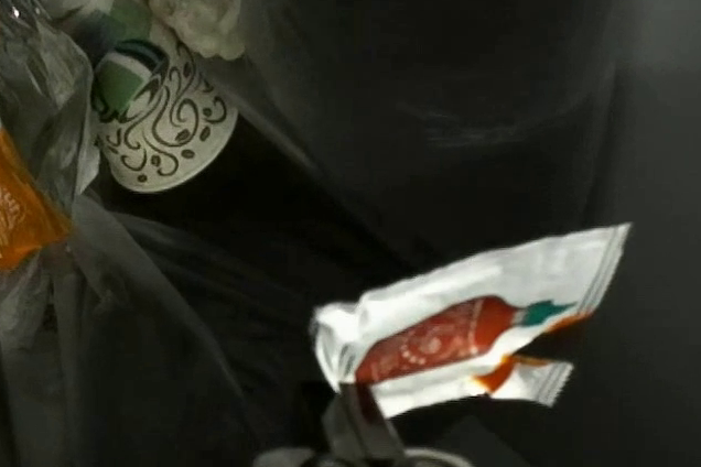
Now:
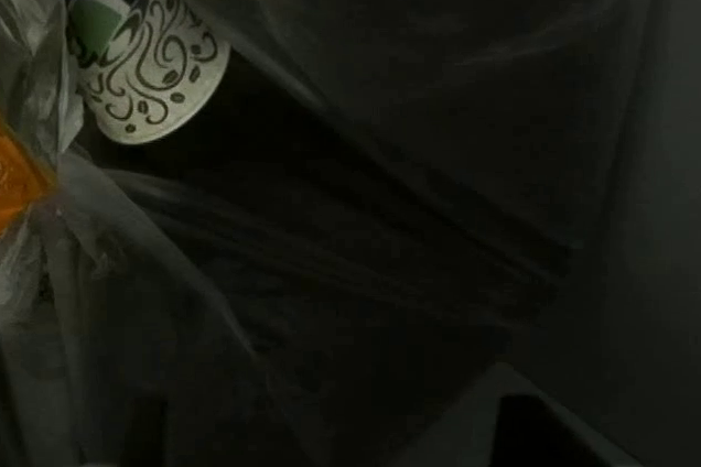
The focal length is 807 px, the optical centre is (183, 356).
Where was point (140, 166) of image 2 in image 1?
[148, 214]
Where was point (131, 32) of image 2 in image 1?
[150, 94]
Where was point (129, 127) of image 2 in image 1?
[141, 177]
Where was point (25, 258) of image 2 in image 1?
[33, 288]
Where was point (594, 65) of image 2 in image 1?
[560, 156]
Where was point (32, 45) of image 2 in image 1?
[59, 101]
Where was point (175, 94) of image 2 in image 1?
[186, 150]
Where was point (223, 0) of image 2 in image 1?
[233, 70]
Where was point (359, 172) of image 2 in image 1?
[348, 233]
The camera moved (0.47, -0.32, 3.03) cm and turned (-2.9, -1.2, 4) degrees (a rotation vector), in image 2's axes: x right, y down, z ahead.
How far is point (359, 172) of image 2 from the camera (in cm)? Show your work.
Same point in image 1: (348, 233)
Lens distortion: small
With the camera's turn undone = (348, 233) rotated by (2.9, 1.2, -4) degrees = (357, 178)
Shift in y = 178 − 172 = 6 px, too small to triangulate
Estimated depth ≈ 43.3 cm
